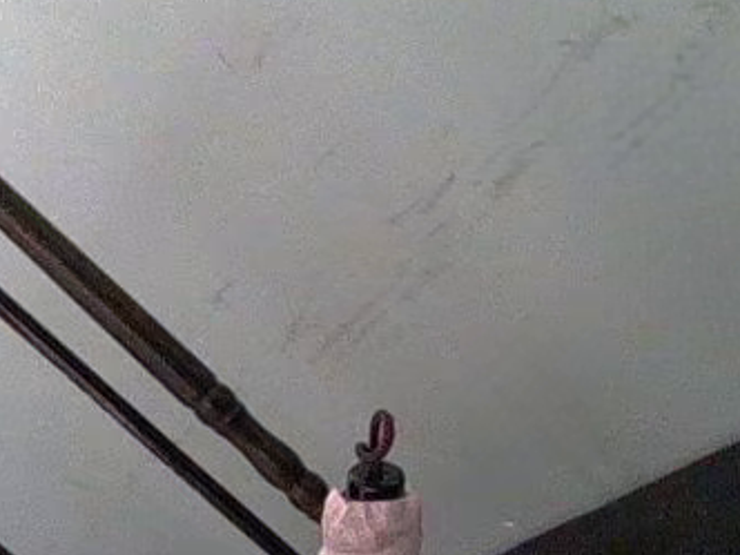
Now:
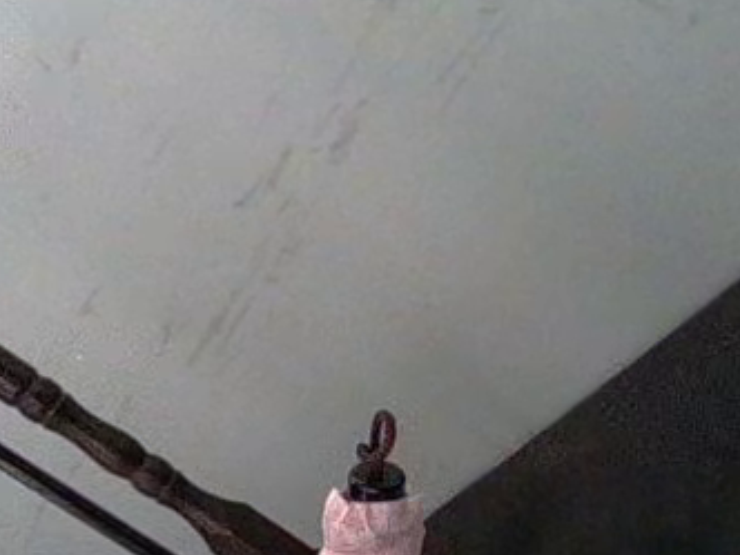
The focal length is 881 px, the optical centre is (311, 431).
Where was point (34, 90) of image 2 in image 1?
[212, 85]
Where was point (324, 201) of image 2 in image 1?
[477, 232]
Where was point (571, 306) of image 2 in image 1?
[706, 368]
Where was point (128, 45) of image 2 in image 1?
[313, 56]
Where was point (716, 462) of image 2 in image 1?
out of view
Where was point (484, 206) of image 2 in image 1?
[638, 259]
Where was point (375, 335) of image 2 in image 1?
[501, 366]
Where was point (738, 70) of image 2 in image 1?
out of view
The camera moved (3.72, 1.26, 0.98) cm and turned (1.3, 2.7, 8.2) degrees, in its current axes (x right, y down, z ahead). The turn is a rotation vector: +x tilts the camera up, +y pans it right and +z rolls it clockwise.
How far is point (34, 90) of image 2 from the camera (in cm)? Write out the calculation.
Match in image 1: (212, 85)
Lens distortion: small
Corrected for the turn = (212, 85) rotated by (-1.3, -2.7, -8.2) degrees = (124, 126)
Parallax in x = 124 - 34 = 90 px
Pixels from centre = 124 - 311 = -187 px
Depth = (focal length × move right - pixels from centre × move ahead) / parallax = (881 × 3.72 - (-187) × 0.98) / 90 = (3277.32 - (-183.26)) / 90 = 3460.58 / 90 = 38.5 cm
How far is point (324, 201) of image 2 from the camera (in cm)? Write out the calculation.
Match in image 1: (477, 232)
Lens distortion: small
Corrected for the turn = (477, 232) rotated by (-1.3, -2.7, -8.2) degrees = (406, 236)
Parallax in x = 406 - 324 = 82 px
Pixels from centre = 406 - 311 = 95 px
Depth = (focal length × move right - pixels from centre × move ahead) / parallax = (881 × 3.72 - 95 × 0.98) / 82 = (3277.32 - 93.1) / 82 = 3184.22 / 82 = 38.8 cm
